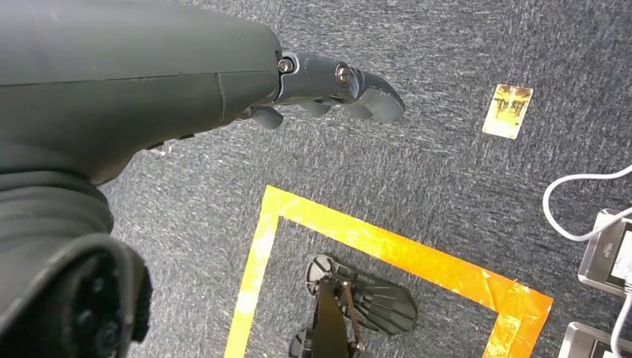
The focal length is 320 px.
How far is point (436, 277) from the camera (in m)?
0.547
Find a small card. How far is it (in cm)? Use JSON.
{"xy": [508, 111], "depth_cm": 50.8}
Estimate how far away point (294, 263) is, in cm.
67.1
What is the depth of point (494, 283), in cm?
51.0
